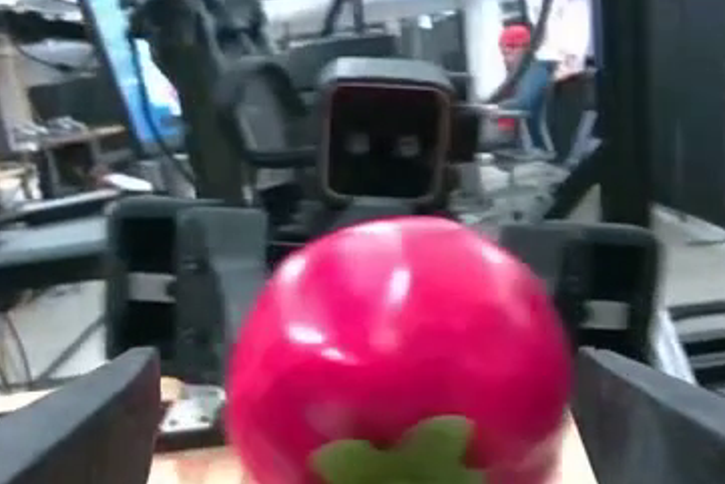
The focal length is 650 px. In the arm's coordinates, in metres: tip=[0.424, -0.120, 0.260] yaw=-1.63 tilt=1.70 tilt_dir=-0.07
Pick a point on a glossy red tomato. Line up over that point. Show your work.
Glossy red tomato: pixel (400, 334)
Where the gripper would land: (371, 374)
Offset right in the picture ≈ 0.006 m
Offset up in the picture ≈ -0.001 m
Picture right, in the arm's axes = (cos(yaw), sin(yaw)) = (cos(-1.63), sin(-1.63)) = (-0.059, -0.998)
Picture up, in the arm's axes = (-sin(yaw), cos(yaw)) = (0.998, -0.059)
Move = offset right · picture right + offset up · picture up = 0.006 · (-0.059, -0.998) + (-0.001) · (0.998, -0.059) = (-0.001, -0.006) m
Goal = tip + move = (0.424, -0.120) + (-0.001, -0.006) = (0.423, -0.126) m
Length of the move = √((-0.001)² + (-0.006)²) = 0.006 m
Lined up before the move (within 0.02 m)? 0.006 < 0.02, so yes
